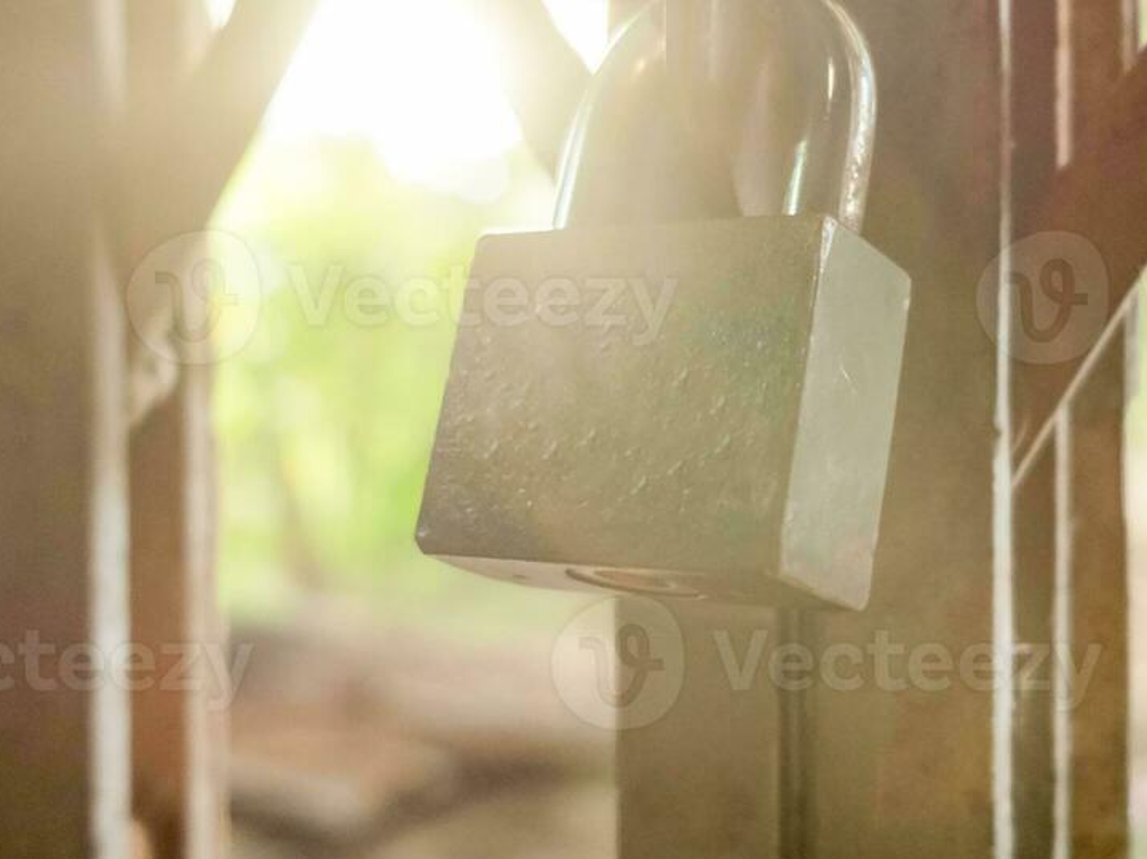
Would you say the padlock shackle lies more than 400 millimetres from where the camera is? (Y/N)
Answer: N
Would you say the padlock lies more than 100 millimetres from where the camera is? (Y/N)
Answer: Y
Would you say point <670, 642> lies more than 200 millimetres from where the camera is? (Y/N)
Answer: Y
